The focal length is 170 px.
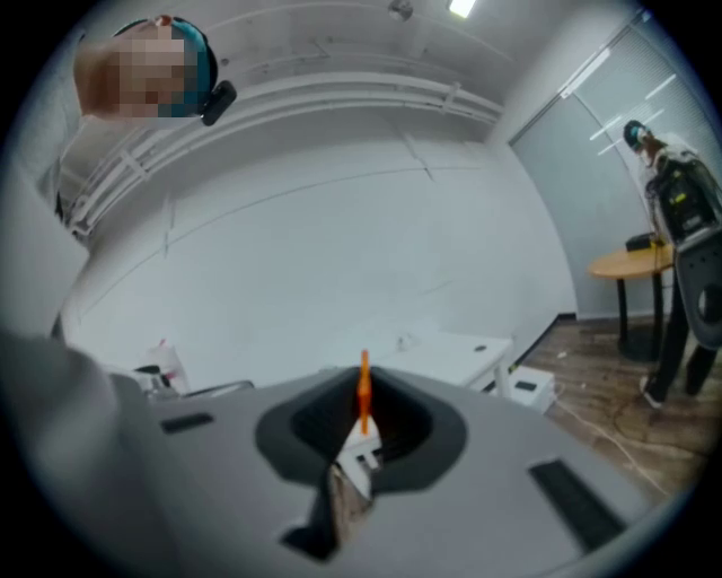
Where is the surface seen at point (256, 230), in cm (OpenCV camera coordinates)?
(-75.9, -38.0, 105.5)

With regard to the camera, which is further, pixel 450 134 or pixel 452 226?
pixel 450 134

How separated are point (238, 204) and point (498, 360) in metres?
1.837

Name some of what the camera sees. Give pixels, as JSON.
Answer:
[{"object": "stick", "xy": [363, 392]}]

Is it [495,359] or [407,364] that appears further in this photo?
[407,364]

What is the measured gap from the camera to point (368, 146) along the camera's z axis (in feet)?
4.387

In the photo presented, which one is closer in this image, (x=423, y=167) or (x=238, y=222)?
(x=238, y=222)

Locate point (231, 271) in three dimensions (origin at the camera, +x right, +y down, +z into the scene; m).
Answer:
(-0.900, -0.089, 0.985)

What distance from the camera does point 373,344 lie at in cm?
105.2

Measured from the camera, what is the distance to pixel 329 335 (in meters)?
1.023

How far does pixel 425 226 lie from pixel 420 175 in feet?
1.792

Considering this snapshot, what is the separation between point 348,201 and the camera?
1.200 m

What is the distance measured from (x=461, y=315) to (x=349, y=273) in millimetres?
902

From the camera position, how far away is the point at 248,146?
116.2 cm

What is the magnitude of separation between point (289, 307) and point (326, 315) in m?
0.242

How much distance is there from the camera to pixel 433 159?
143.6 centimetres

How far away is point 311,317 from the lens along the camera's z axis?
102.5 centimetres

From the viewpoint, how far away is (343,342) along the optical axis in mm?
1027
